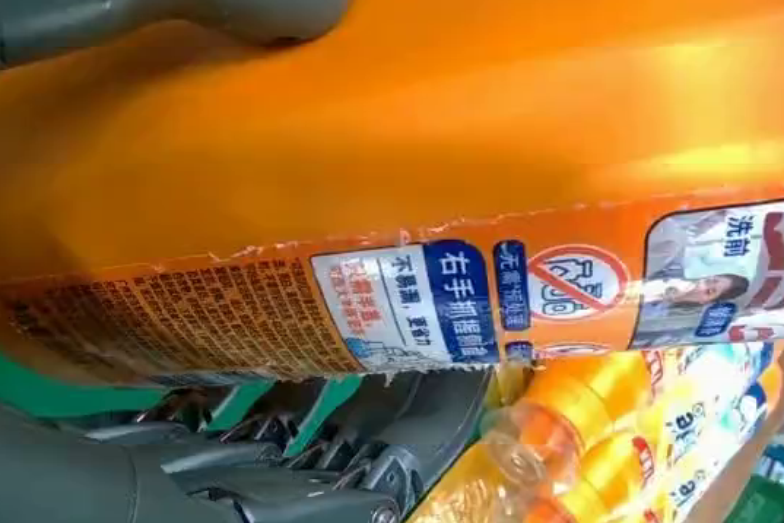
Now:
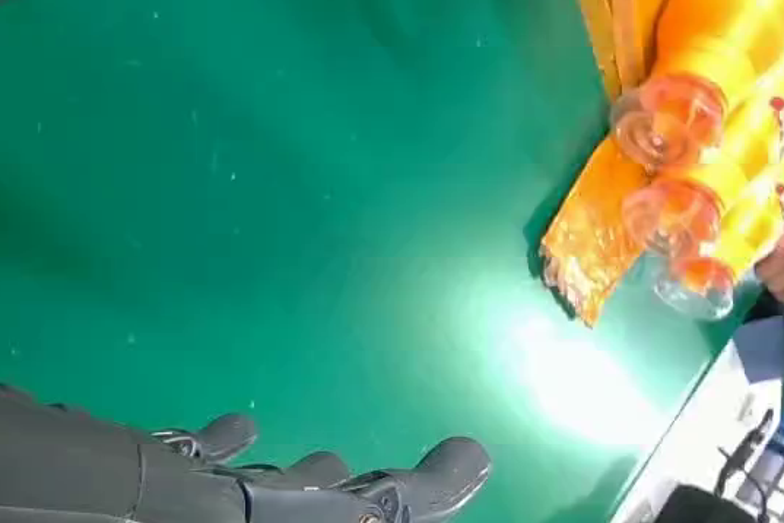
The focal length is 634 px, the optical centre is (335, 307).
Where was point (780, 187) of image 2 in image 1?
[648, 513]
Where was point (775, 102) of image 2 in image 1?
[637, 442]
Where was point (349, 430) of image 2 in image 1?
out of view
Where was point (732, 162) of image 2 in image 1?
[592, 491]
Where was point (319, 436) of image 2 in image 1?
out of view
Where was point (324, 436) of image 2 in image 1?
out of view
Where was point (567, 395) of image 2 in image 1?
out of view
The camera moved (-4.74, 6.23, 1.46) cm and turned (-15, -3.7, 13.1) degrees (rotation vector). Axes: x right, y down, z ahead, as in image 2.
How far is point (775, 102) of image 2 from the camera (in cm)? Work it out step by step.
Same point in image 1: (637, 442)
Lens distortion: small
Corrected for the turn = (637, 442) rotated by (15, 3.7, -13.1) degrees = (691, 199)
Disparity in y = 199 - 102 = 97 px
Pixels from centre = 199 - 307 = -108 px
Depth = (focal length * move down - pixels from centre * move ahead) / disparity = (634 * 6.23 - (-108) * 1.46) / 97 = (3949.82 - (-157.68)) / 97 = 4107.5 / 97 = 42.3 cm
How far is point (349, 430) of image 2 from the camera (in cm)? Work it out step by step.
Same point in image 1: out of view, so can't triangulate
Depth by eye: about 36.3 cm
